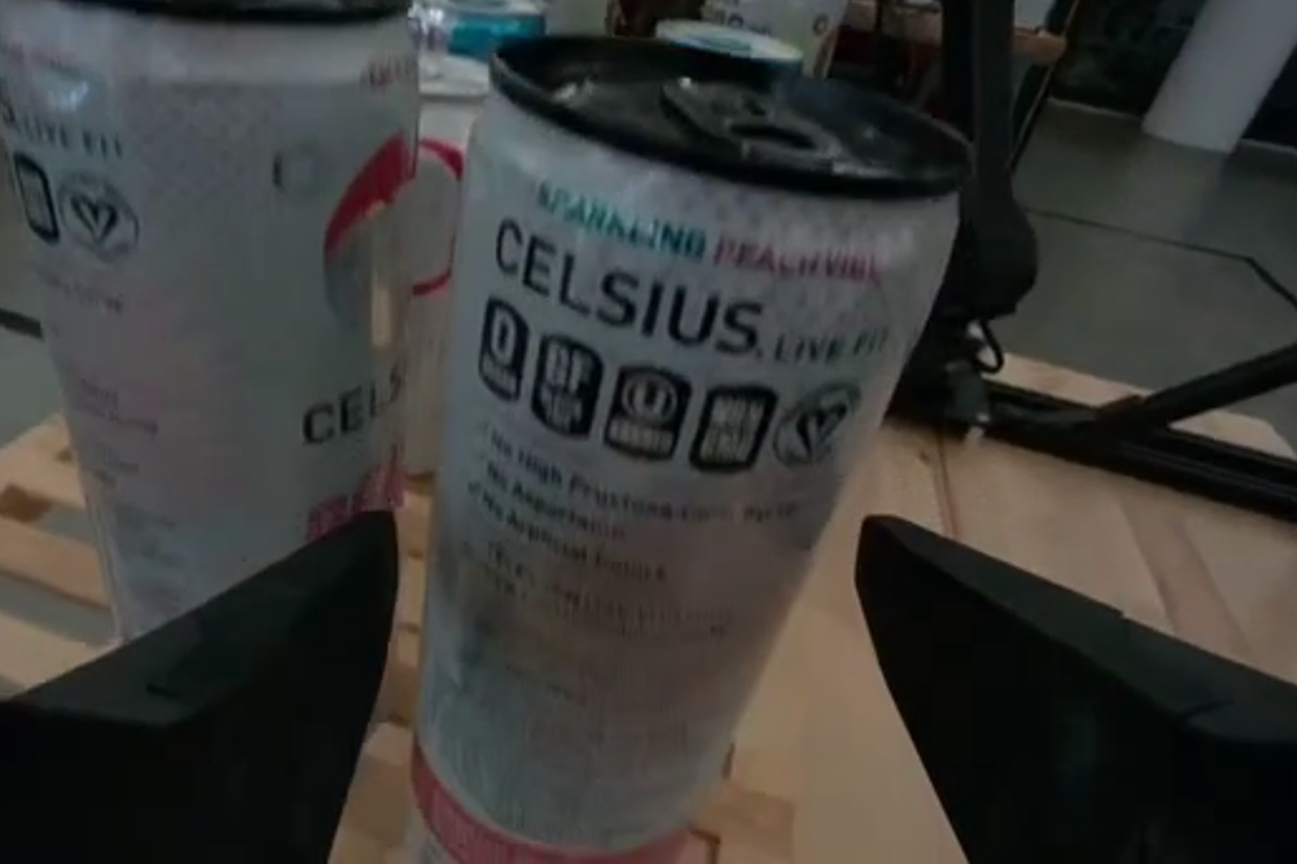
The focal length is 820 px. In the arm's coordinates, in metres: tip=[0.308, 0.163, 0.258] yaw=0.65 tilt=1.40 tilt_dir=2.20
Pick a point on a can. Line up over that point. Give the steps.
Can: pixel (202, 84)
Spot straight below the gripper: (650, 561)
Offset right in the picture ~ -0.059 m
Offset up in the picture ~ 0.012 m
Picture right, in the arm's axes = (cos(yaw), sin(yaw)) = (cos(0.65), sin(0.65)) = (0.796, 0.605)
Picture up, in the arm's axes = (-sin(yaw), cos(yaw)) = (-0.605, 0.796)
Move = offset right * picture right + offset up * picture up = -0.059 * (0.796, 0.605) + 0.012 * (-0.605, 0.796) = (-0.054, -0.026) m
Target = tip + move = (0.308, 0.163) + (-0.054, -0.026) = (0.254, 0.137) m
Length of the move = sqrt((-0.054)**2 + (-0.026)**2) = 0.060 m
Lined up already (within 0.02 m)? 0.060 >= 0.02, so no
